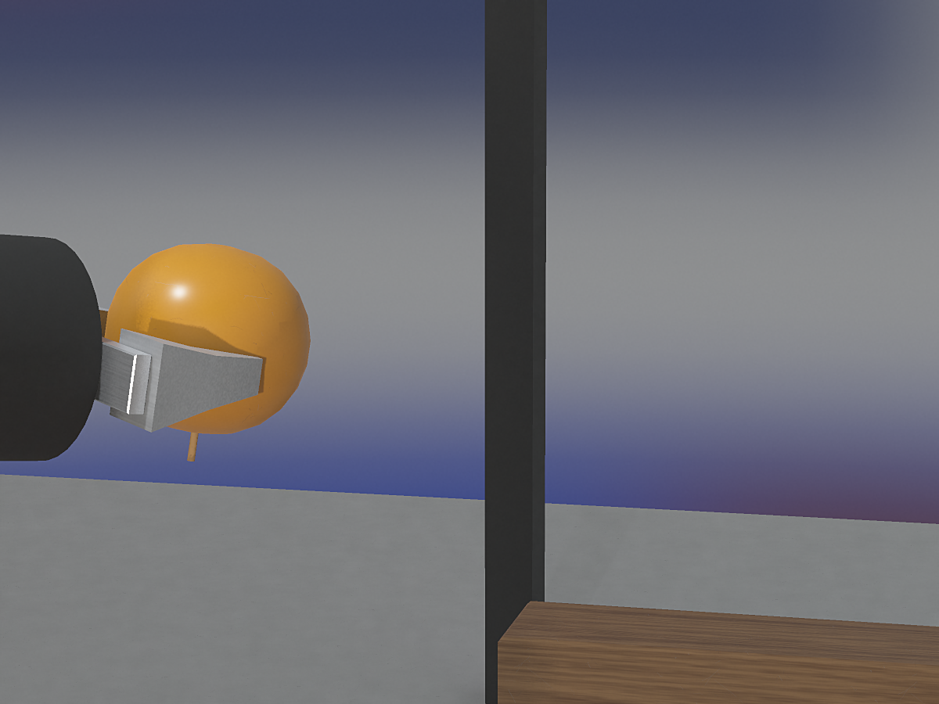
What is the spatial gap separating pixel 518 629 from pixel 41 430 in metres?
1.344

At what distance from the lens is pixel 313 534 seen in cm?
467.6

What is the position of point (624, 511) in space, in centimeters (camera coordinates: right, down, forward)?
(32.8, 33.8, 486.5)

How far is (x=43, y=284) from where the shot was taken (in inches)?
26.45

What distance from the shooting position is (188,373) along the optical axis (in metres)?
0.679

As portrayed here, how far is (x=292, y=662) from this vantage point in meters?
3.823

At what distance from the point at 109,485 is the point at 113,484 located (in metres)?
0.011

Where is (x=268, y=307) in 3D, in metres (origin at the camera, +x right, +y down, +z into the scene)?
(-0.063, -0.014, 0.721)

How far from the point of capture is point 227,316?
2.338ft

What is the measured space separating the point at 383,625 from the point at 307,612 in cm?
16.0

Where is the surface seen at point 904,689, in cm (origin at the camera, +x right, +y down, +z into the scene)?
(35.8, 27.8, 189.4)

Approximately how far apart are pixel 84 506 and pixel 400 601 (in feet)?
3.342

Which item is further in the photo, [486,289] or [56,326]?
[486,289]

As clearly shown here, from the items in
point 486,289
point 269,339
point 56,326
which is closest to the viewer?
point 56,326

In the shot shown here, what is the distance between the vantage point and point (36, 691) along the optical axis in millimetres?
3673

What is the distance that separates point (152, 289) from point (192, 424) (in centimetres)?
4.4

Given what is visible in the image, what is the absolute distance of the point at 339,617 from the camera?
4083 millimetres

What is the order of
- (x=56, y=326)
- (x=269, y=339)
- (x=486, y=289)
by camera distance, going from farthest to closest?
(x=486, y=289)
(x=269, y=339)
(x=56, y=326)

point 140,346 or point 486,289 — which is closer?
point 140,346

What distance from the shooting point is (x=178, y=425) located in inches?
28.75

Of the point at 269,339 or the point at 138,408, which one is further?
the point at 269,339

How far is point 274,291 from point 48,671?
3.160 meters

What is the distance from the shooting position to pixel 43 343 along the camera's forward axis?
0.666 metres
